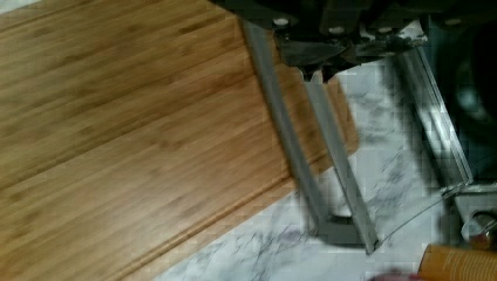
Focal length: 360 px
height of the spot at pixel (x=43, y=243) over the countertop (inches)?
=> 0.6
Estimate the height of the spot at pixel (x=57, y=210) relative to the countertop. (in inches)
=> 0.6
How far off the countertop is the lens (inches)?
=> 15.5
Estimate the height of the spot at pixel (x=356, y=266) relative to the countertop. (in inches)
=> 0.0
